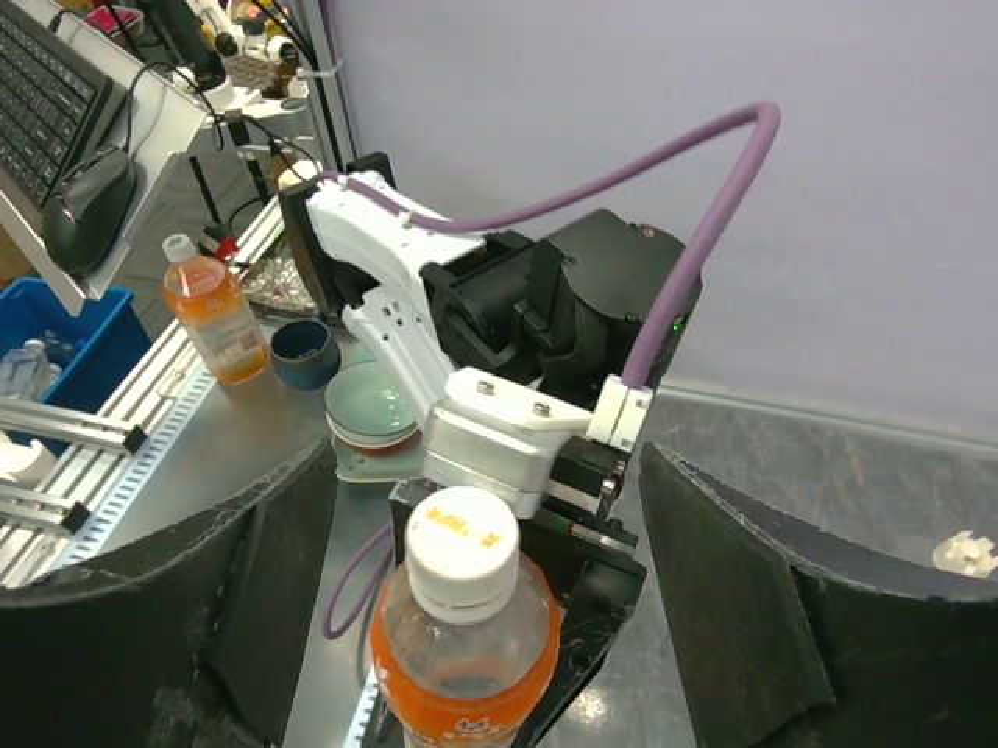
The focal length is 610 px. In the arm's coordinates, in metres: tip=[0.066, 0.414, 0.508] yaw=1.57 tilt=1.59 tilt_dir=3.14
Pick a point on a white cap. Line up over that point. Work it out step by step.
White cap: at (462, 533)
Going straight down, the gripper lands at: (489, 500)
Error right in the picture ~ -0.007 m
Error up in the picture ~ -0.010 m
Picture right, in the arm's axes = (cos(yaw), sin(yaw)) = (cos(1.57), sin(1.57)) = (0.001, 1.000)
Picture up, in the arm's axes = (-sin(yaw), cos(yaw)) = (-1.000, 0.001)
Move = error right * picture right + error up * picture up = -0.007 * (0.001, 1.000) + (-0.010) * (-1.000, 0.001) = (0.010, -0.007) m
New position = tip + move = (0.066, 0.414) + (0.010, -0.007) = (0.076, 0.407) m
Distance to move = sqrt(0.010**2 + (-0.007)**2) = 0.012 m
Lined up before moving (within 0.02 m)? 0.012 < 0.02, so yes
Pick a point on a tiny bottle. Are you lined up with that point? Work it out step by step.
Tiny bottle: at (465, 624)
Going straight down, the gripper lands at: (489, 500)
Error right in the picture ~ -0.007 m
Error up in the picture ~ -0.025 m
Picture right, in the arm's axes = (cos(yaw), sin(yaw)) = (cos(1.57), sin(1.57)) = (0.001, 1.000)
Picture up, in the arm's axes = (-sin(yaw), cos(yaw)) = (-1.000, 0.001)
Move = error right * picture right + error up * picture up = -0.007 * (0.001, 1.000) + (-0.025) * (-1.000, 0.001) = (0.025, -0.007) m
New position = tip + move = (0.066, 0.414) + (0.025, -0.007) = (0.091, 0.407) m
Distance to move = sqrt(0.025**2 + (-0.007)**2) = 0.026 m
Lined up (within 0.02 m)? 0.026 >= 0.02, so no
